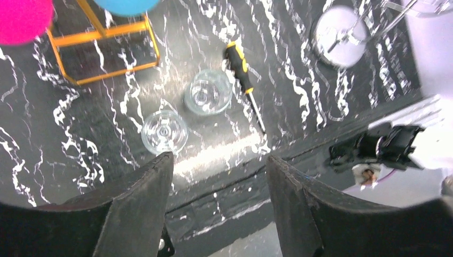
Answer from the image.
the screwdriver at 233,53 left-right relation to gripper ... right
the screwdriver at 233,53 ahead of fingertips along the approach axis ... 32.8 cm
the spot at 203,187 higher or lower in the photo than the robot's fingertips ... lower
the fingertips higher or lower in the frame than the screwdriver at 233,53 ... lower
